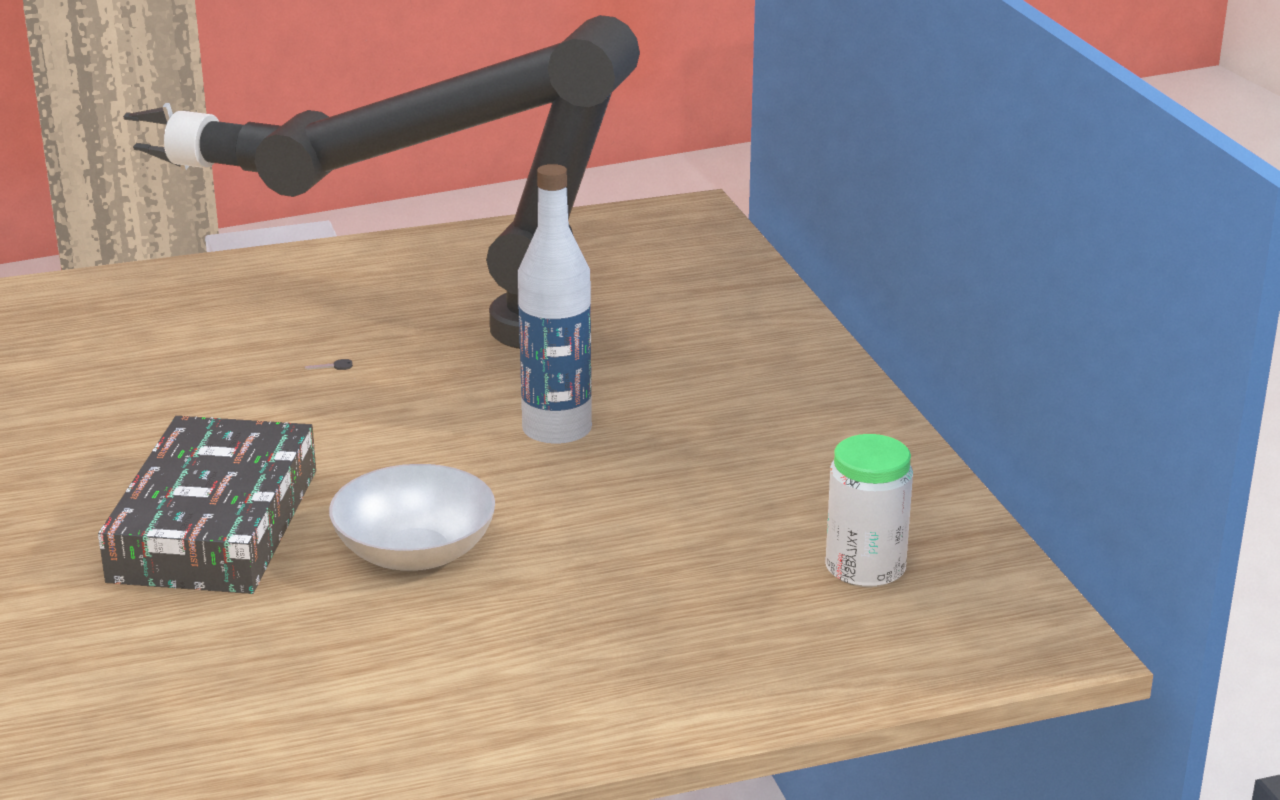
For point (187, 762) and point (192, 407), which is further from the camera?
point (192, 407)

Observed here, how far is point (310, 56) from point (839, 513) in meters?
3.157

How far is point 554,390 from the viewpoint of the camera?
2.240 meters

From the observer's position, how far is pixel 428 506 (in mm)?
2130

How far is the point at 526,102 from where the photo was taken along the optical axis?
7.670ft

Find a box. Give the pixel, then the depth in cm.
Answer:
[209, 505], 204.9 cm

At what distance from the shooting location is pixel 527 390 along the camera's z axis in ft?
7.404

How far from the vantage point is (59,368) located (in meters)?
2.421

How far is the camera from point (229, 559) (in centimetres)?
200.0

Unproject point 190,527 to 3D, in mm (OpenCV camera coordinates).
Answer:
(-429, 122, 2013)

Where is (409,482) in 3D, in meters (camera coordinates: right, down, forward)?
(-0.233, 0.083, 2.134)

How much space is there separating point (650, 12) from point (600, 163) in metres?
0.399

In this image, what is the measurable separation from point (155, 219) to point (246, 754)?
260.6cm

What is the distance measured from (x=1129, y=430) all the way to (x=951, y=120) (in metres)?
0.446

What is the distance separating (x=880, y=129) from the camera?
244.2 centimetres

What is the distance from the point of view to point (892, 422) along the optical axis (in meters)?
2.313

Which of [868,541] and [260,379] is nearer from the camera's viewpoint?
[868,541]

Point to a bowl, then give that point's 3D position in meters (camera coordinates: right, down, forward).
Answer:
(412,515), at (-0.229, 0.116, 2.126)

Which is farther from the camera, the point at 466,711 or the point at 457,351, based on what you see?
the point at 457,351
